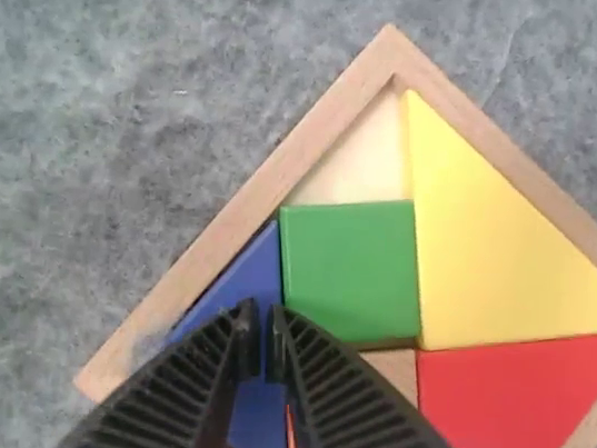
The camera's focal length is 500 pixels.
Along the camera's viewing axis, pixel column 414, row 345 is 140 mm out.
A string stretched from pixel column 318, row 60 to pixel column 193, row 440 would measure 105 mm.
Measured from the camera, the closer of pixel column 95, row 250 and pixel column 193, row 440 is pixel column 193, row 440.
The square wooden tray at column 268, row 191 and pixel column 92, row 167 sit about 47 mm from each other.
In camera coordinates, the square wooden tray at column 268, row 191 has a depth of 139 mm.
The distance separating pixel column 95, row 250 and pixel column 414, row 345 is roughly 90 mm.
